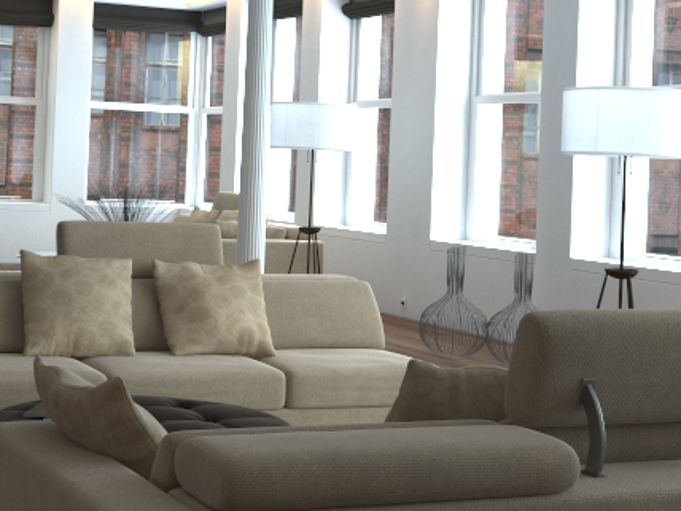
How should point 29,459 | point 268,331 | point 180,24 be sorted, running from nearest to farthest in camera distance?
point 29,459 < point 268,331 < point 180,24

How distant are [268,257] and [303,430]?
8.83 m

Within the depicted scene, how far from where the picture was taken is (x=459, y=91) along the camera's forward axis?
1152cm

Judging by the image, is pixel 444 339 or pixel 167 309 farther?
pixel 444 339

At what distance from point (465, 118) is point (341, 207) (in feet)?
7.23

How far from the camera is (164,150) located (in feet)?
54.0

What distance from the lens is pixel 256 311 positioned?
20.9ft

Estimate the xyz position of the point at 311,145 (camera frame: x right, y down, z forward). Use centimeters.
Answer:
(-23, -85, 1100)

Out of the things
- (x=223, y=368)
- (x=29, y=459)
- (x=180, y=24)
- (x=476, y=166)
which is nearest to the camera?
(x=29, y=459)

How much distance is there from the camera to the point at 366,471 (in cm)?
276

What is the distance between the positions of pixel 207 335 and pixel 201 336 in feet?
0.10

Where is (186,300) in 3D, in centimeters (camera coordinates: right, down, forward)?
(-68, 20, 625)

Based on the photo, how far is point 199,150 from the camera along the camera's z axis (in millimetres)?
16574

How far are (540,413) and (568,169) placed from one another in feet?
22.6

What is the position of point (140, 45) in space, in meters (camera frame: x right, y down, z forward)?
(-2.33, -2.45, 16.25)

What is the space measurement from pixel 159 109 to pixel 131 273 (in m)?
10.4

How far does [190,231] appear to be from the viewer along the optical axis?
6524 mm

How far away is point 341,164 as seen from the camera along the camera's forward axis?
13.4 metres

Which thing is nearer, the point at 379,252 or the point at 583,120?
the point at 583,120

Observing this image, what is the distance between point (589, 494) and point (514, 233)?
8083 millimetres

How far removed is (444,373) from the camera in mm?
3254

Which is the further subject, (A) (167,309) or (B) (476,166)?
(B) (476,166)

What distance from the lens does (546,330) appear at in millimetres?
3149
